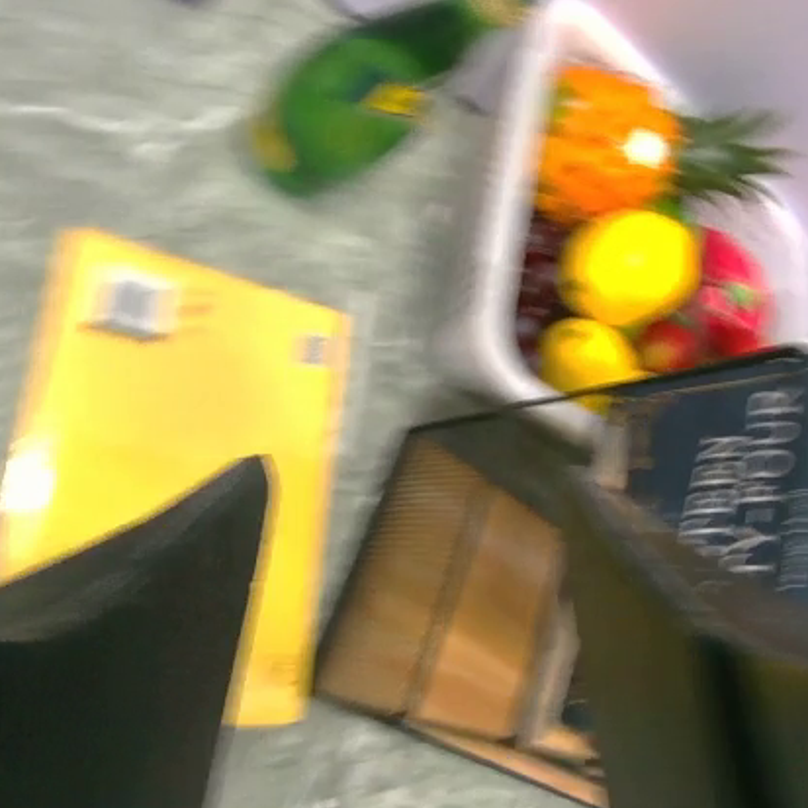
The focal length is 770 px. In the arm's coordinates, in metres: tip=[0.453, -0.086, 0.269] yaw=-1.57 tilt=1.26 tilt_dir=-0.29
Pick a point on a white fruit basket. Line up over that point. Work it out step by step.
White fruit basket: at (476, 345)
Going straight down, the gripper lands at: (48, 537)
Error right in the image ~ 0.162 m
Error up in the image ~ 0.101 m
Image right, in the arm's axes = (cos(yaw), sin(yaw)) = (cos(-1.57), sin(-1.57)) = (0.001, -1.000)
Image up, in the arm's axes = (-sin(yaw), cos(yaw)) = (1.000, 0.001)
Move = error right * image right + error up * image up = 0.162 * (0.001, -1.000) + 0.101 * (1.000, 0.001) = (0.101, -0.162) m
New position = tip + move = (0.453, -0.086) + (0.101, -0.162) = (0.554, -0.248) m
Distance to move = sqrt(0.101**2 + (-0.162)**2) = 0.191 m
Already lined up (within 0.02 m)? 0.191 >= 0.02, so no
